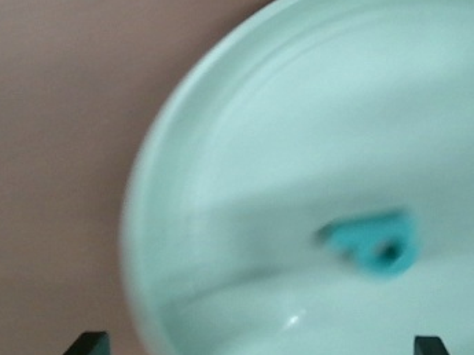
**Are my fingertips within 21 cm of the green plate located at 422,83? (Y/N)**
Y

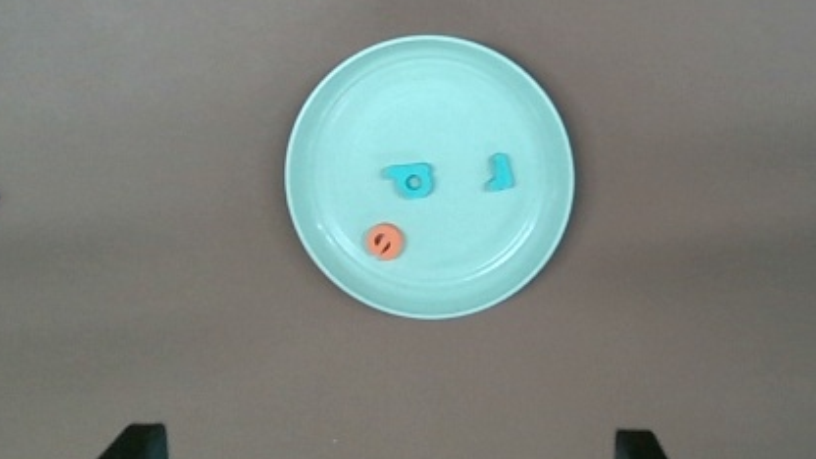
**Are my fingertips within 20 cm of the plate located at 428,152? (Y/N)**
N

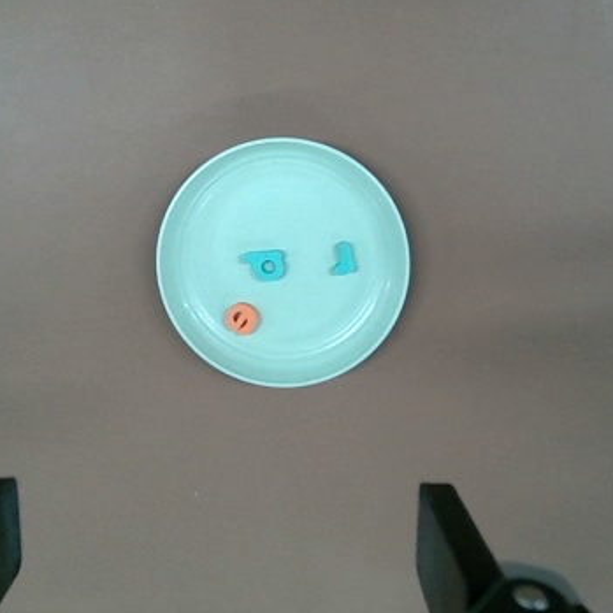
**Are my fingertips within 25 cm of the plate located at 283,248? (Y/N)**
N

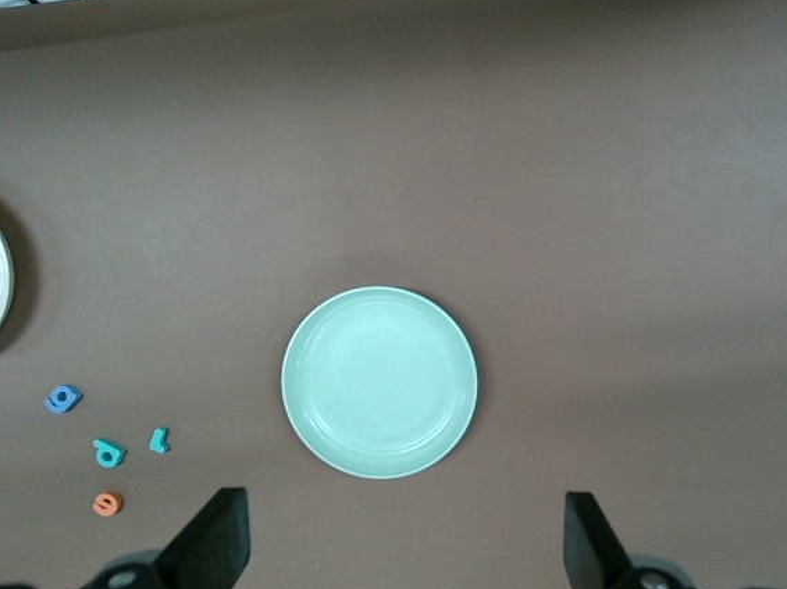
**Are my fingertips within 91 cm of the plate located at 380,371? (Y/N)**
Y

